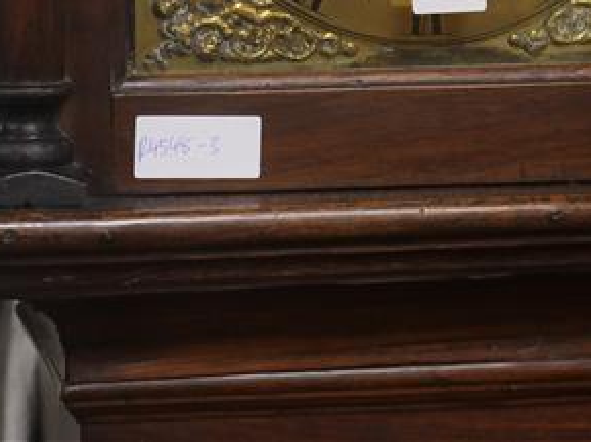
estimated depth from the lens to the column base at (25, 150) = 1.3 metres
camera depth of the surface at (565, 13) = 1.4 metres
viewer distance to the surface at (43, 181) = 1.3 metres
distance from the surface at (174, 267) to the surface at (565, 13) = 0.2 metres
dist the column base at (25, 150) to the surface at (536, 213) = 0.2 metres
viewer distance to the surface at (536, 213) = 1.4 metres
